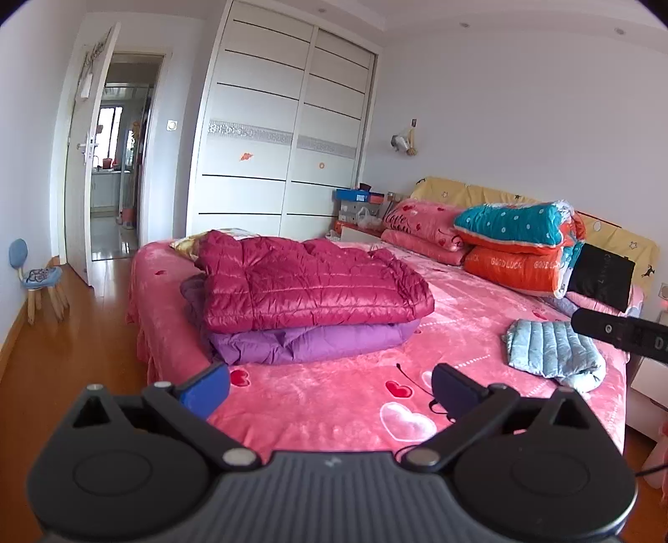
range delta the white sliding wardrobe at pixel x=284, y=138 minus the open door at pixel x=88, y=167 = 3 ft
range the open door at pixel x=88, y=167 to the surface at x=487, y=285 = 8 ft
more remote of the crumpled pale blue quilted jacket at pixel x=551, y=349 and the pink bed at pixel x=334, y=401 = The crumpled pale blue quilted jacket
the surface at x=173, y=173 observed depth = 7 ft
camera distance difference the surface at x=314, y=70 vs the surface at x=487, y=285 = 3 ft
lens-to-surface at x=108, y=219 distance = 8 ft
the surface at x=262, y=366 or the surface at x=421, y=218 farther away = The surface at x=421, y=218
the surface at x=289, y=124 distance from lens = 8 ft
